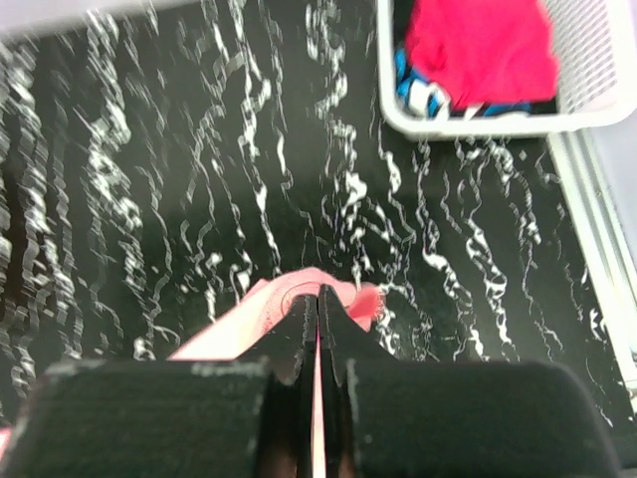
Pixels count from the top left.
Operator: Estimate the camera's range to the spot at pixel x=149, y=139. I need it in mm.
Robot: about 552 mm
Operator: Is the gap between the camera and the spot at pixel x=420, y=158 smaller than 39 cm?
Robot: no
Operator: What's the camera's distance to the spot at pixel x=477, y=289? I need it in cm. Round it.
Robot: about 48 cm
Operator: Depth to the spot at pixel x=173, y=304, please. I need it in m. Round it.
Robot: about 0.50 m
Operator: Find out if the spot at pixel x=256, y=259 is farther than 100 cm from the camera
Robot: no
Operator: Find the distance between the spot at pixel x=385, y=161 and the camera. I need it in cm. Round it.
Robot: about 52 cm
